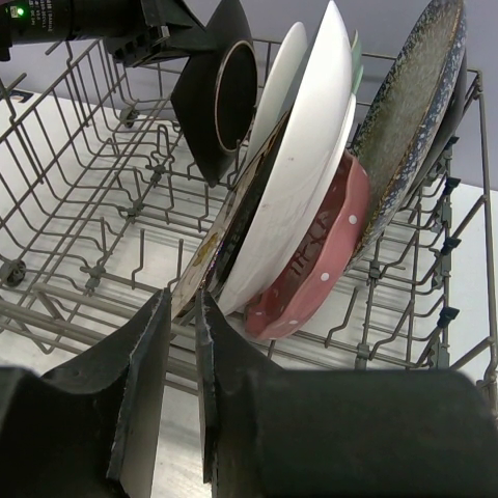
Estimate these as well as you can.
1. Give the horizontal offset in the image from the fingertips to the speckled plate seen at (393,140).
Right 18.6 cm
2. the white oval plate seen at (287,61) less than 70 cm from the end effector fingertips
Return a boolean.
True
3. What is the depth gap between the gripper fingertips and the speckled plate seen at (393,140), along the approach direction only?
Approx. 24.0 cm
